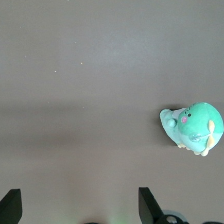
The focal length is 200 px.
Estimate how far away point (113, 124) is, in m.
0.641
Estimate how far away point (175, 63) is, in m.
0.600
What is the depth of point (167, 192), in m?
0.697
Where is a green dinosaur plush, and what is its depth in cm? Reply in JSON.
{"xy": [192, 126], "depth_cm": 47.3}
